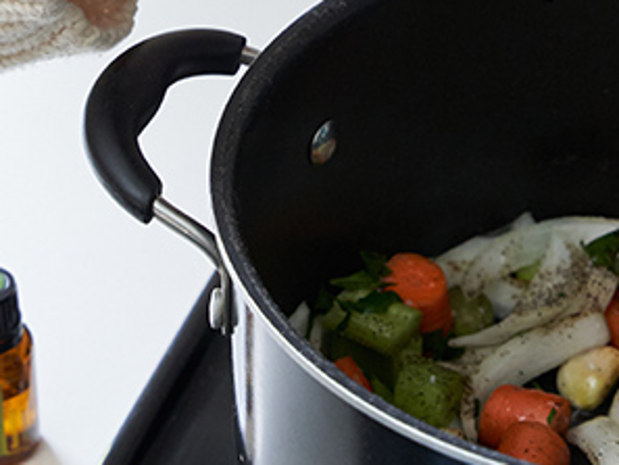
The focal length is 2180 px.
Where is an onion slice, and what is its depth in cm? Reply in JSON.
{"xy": [551, 295], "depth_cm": 72.5}
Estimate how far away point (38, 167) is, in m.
0.752
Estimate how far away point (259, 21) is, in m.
0.816
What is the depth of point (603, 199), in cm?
77.0
